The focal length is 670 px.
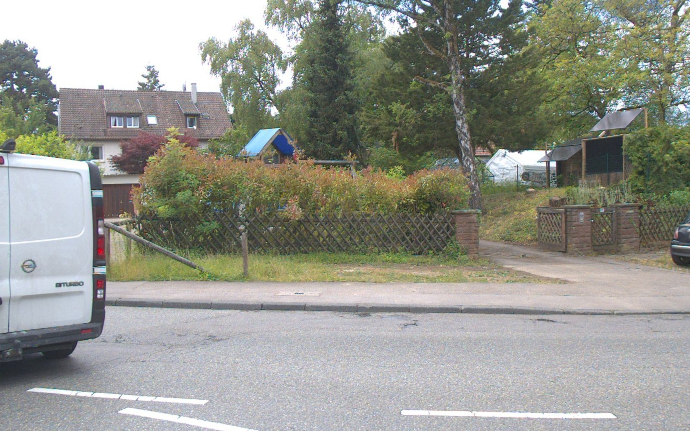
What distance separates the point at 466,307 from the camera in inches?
396

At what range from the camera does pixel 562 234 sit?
1746cm

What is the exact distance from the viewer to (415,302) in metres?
10.3

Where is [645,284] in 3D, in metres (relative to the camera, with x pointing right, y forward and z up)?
(5.56, 12.24, -1.22)

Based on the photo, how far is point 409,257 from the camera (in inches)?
612

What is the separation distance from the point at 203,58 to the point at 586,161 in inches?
963

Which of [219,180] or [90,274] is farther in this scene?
[219,180]

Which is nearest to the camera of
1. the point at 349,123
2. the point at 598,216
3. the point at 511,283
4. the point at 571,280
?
the point at 511,283

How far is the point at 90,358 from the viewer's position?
6.68 meters

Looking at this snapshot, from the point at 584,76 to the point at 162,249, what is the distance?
76.5ft

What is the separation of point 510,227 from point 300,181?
8.65 metres

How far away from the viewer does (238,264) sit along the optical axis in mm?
13079

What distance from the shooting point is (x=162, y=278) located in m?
12.5

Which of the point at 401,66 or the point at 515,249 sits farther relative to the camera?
the point at 401,66

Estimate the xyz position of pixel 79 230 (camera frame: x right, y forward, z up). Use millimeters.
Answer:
(-2317, 5877, -124)

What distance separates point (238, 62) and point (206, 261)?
29.9m

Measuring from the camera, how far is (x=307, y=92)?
39.5 metres

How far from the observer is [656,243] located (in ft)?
59.7

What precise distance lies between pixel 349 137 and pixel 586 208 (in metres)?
22.5

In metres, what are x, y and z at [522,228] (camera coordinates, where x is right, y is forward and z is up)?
(5.47, 20.47, -0.37)

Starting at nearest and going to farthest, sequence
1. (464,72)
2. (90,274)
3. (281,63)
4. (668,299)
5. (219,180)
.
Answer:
(90,274), (668,299), (219,180), (464,72), (281,63)

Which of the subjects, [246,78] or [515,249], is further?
[246,78]

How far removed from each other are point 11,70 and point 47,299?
7234 centimetres
